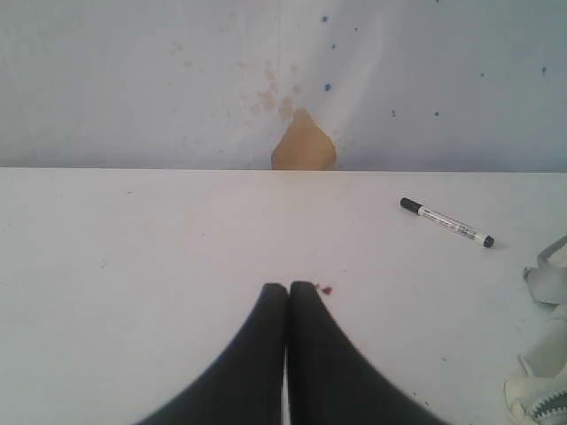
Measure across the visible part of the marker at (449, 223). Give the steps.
True size ≈ 13.5 cm
Opposite edges: (400, 201), (493, 243)
Size in pixels = √((493 - 400)² + (243 - 201)²) = 102 px
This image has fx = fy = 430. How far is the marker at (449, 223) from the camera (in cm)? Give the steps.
Distance from the camera = focal length · true size / size in pixels = 430 · 13.5 / 102 = 56.9 cm
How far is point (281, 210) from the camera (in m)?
0.599
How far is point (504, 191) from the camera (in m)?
0.665
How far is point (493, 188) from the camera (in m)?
0.675
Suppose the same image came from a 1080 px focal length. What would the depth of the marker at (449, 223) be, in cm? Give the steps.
Distance from the camera = focal length · true size / size in pixels = 1080 · 13.5 / 102 = 142.9 cm
